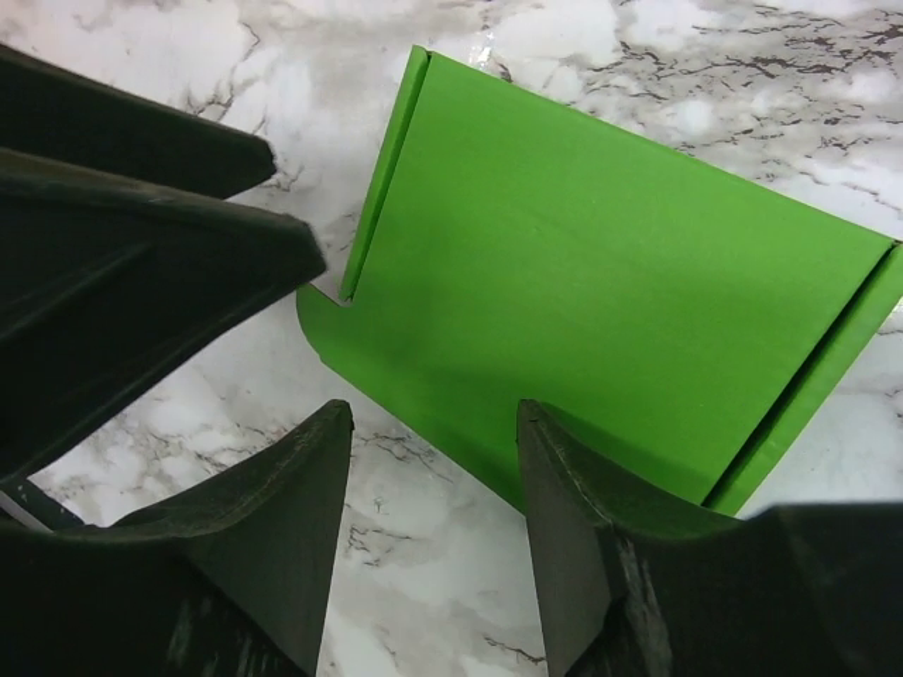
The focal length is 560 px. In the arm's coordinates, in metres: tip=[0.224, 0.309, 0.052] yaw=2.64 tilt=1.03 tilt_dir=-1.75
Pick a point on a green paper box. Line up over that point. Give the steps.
Green paper box: pixel (550, 257)
Going straight down, the gripper lands at: (458, 411)
Offset right in the picture ≈ 0.032 m
Offset up in the picture ≈ 0.040 m
Picture right, in the arm's axes = (cos(yaw), sin(yaw)) = (cos(2.64), sin(2.64)) = (-0.877, 0.481)
Picture up, in the arm's axes = (-sin(yaw), cos(yaw)) = (-0.481, -0.877)
Move = offset right × picture right + offset up × picture up = 0.032 × (-0.877, 0.481) + 0.040 × (-0.481, -0.877) = (-0.047, -0.020) m
New position = tip + move = (0.224, 0.309) + (-0.047, -0.020) = (0.177, 0.289) m
Distance to move = √((-0.047)² + (-0.020)²) = 0.051 m
Lined up already (within 0.02 m)? 0.051 ≥ 0.02, so no
